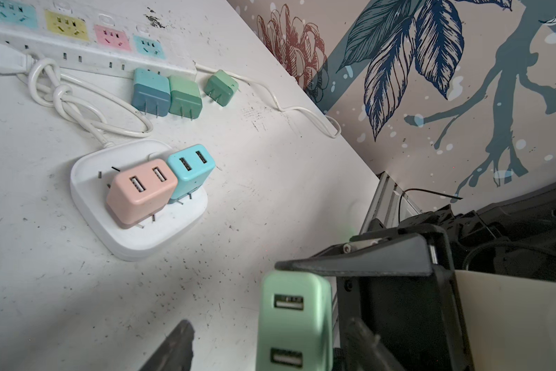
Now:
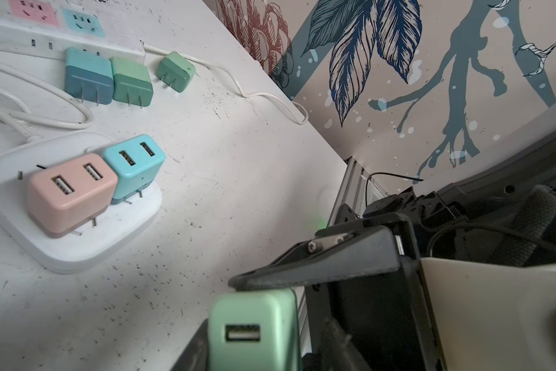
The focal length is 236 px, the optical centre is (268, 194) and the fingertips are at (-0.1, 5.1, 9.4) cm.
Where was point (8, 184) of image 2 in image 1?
[91, 182]
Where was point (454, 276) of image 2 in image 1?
[487, 287]
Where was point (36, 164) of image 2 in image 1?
[111, 165]
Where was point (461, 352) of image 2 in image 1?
[491, 363]
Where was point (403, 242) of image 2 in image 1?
[437, 253]
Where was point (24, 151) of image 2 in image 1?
[103, 154]
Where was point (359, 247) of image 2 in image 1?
[393, 250]
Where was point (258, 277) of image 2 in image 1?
[301, 262]
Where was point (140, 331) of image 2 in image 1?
[184, 318]
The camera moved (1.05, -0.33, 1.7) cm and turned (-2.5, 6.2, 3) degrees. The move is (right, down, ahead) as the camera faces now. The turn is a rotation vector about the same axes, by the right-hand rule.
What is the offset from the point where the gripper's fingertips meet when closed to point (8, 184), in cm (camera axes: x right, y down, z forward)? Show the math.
In image 1: (91, 182)
Lens distortion: small
Corrected for the turn = (91, 182) rotated by (2.5, -6.2, -3) degrees = (46, 181)
Disparity in x = 46 − 8 = 38 px
Pixels from centre = 46 − 268 = -222 px
Depth = (focal length × move right − pixels from centre × move ahead) / disparity = (236 × 1.05 − (-222) × 1.7) / 38 = (247.8 − (-377.4)) / 38 = 625.2 / 38 = 16.5 cm
Right of the camera ≈ -18.3 cm
Down from the camera ≈ -0.6 cm
From the fingertips = (right, down, depth) − fingertips = (-18.3, -0.6, 16.5) − (-0.1, 5.1, 9.4) = (-18.2, -5.7, 7.1) cm
Is that point where the fingertips would close? no
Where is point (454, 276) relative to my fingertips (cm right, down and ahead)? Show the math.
In image 1: (487, 287)
Lens distortion: small
Corrected for the turn = (487, 287) rotated by (2.5, -6.2, -3) degrees = (445, 258)
Disparity in y = 258 − 276 = -18 px
Pixels from centre = 258 − 194 = 64 px
Depth = (focal length × move down − pixels from centre × move ahead) / disparity = (236 × (-0.33) − 64 × 1.7) / (-18) = (-77.88 − 108.8) / (-18) = -186.68 / (-18) = 10.4 cm
Right of the camera ≈ 8.2 cm
Down from the camera ≈ 3.4 cm
From the fingertips = (right, down, depth) − fingertips = (8.2, 3.4, 10.4) − (-0.1, 5.1, 9.4) = (8.3, -1.7, 1.0) cm
Is that point where the fingertips would close? no
